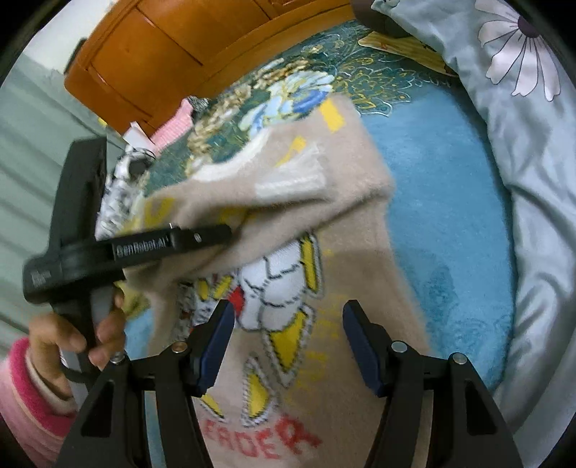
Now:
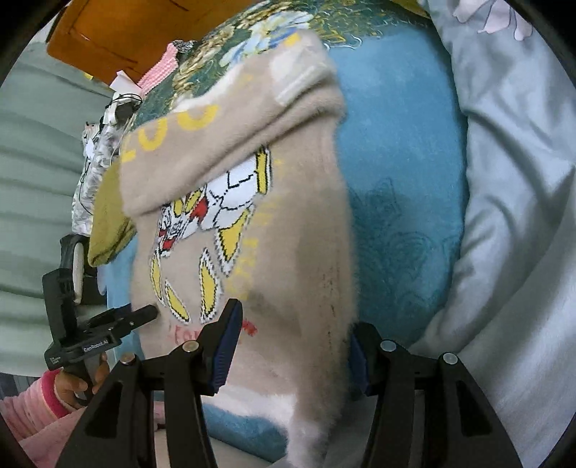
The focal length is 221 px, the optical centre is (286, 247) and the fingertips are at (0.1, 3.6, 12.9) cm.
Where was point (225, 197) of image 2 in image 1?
[267, 290]
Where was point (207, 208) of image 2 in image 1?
[243, 300]
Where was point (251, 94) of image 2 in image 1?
[286, 169]
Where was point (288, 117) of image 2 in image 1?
[336, 201]
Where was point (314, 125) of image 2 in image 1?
[365, 210]
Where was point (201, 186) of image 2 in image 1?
[232, 271]
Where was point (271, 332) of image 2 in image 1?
[339, 446]
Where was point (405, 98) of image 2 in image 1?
[448, 173]
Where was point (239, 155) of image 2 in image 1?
[276, 239]
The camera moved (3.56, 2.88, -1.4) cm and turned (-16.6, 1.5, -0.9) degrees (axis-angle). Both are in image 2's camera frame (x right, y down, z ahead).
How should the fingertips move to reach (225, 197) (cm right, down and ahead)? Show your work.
Same point in image 1: (267, 290)
Lens distortion: small
Corrected for the turn = (267, 290) rotated by (16.6, -1.5, 0.9) degrees = (261, 225)
Disparity in x = 261 − 225 = 36 px
Pixels from centre = 261 − 286 = -25 px
Depth = (focal length × move right − pixels from centre × move ahead) ÷ disparity = (221 × 3.56 − (-25) × (-1.4)) ÷ 36 = (786.76 − 35) ÷ 36 = 751.76 ÷ 36 = 20.9 cm
Right of the camera ≈ -6.0 cm
Down from the camera ≈ -4.9 cm
From the fingertips = (right, down, depth) − fingertips = (-6.0, -4.9, 20.9) − (0.1, 3.6, 12.9) = (-6.1, -8.5, 8.0) cm
Between the fingers? no
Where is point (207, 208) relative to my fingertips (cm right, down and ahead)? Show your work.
Same point in image 1: (243, 300)
Lens distortion: too large to triangulate
Depth by eye ≈ 20.6 cm
Right of the camera ≈ -7.9 cm
Down from the camera ≈ -3.8 cm
From the fingertips = (right, down, depth) − fingertips = (-7.9, -3.8, 20.6) − (0.1, 3.6, 12.9) = (-8.0, -7.4, 7.7) cm
Between the fingers? no
